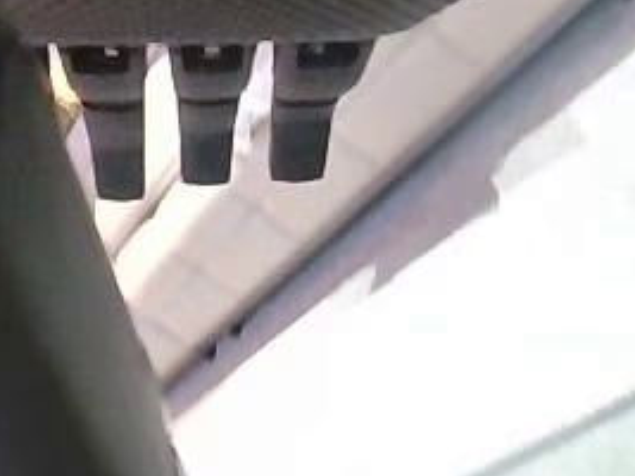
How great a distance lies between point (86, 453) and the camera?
0.06 m

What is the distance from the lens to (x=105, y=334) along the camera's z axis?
2.45 inches

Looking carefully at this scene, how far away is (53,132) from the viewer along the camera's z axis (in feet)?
0.18

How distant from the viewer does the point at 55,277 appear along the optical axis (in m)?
0.05

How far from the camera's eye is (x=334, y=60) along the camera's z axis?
12.8 centimetres

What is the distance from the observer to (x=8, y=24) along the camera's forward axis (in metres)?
0.05
